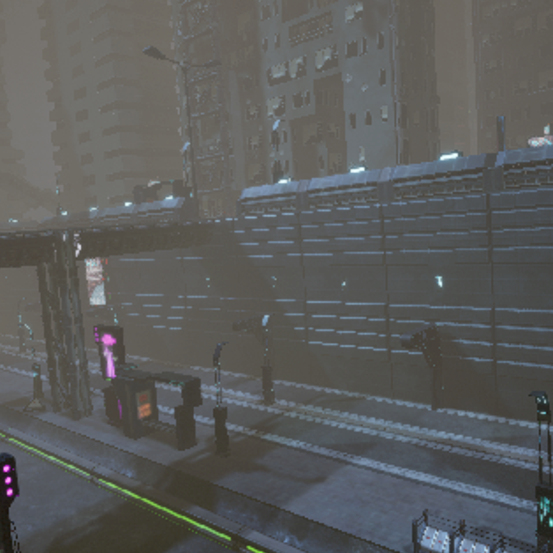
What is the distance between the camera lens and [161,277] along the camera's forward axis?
48.1 metres

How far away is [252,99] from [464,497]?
44.5 metres

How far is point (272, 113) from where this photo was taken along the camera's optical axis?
185 ft

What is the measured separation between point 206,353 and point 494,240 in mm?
23830

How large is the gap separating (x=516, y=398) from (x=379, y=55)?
30.6 meters

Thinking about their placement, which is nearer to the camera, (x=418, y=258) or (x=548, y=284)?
(x=548, y=284)

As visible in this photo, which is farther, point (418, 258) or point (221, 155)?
point (221, 155)

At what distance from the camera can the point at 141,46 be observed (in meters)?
73.9

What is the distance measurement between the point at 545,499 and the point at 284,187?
25765 millimetres

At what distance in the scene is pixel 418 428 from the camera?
30.9 m

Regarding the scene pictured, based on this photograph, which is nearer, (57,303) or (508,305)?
(508,305)

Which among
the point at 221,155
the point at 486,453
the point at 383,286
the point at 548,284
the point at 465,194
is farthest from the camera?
the point at 221,155

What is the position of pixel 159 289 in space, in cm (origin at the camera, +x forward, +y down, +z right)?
(4857, 117, -1049)

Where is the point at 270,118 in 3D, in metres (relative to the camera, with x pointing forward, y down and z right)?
(56.63, -15.66, -0.95)

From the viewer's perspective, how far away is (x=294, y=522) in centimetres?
2230

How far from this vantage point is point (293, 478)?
25.5 meters

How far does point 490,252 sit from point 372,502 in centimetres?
1516

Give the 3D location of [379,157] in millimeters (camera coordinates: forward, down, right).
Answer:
(50106, -10172, 8461)

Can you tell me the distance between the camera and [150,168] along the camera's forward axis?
75.1 meters

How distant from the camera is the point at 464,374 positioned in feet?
109

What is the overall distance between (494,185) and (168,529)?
23.4 metres

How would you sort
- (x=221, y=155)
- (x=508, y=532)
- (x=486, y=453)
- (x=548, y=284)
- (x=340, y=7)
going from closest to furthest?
(x=508, y=532) → (x=486, y=453) → (x=548, y=284) → (x=340, y=7) → (x=221, y=155)

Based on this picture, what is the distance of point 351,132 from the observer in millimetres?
51400
